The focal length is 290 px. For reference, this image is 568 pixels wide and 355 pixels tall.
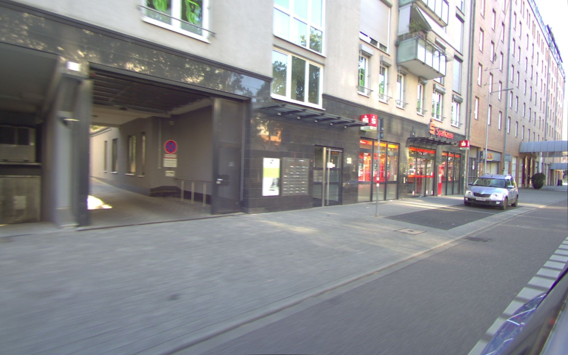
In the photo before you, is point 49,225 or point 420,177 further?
point 420,177

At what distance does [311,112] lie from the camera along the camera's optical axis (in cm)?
1029

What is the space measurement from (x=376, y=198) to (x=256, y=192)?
7.55 meters

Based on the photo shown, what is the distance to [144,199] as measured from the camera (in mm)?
11919

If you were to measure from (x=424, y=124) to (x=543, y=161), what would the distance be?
4276 cm

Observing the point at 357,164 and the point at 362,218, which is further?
the point at 357,164

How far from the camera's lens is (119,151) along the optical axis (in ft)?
58.0

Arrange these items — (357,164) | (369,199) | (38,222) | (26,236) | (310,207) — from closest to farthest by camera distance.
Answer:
(26,236) < (38,222) < (310,207) < (357,164) < (369,199)

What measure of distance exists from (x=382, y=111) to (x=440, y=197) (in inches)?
251

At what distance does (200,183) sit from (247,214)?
3.66m

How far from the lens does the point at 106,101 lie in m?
10.5

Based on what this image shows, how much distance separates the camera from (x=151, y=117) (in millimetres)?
13202

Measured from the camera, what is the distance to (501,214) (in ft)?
37.2

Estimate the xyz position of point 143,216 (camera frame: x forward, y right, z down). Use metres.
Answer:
(8.02, -3.74, 1.11)

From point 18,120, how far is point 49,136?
86.4 ft

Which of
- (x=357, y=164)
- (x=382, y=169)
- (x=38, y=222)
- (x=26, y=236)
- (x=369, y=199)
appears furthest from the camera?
(x=382, y=169)

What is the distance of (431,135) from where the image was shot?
16175mm

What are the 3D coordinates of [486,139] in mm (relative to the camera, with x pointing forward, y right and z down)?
(25577, 17950, -2925)

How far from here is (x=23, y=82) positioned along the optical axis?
9067mm

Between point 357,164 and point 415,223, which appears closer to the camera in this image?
point 415,223

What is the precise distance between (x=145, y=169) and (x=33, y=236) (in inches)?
334

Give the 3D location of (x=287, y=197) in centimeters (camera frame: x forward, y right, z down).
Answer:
(1034, 28, 80)

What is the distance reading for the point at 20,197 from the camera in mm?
14862
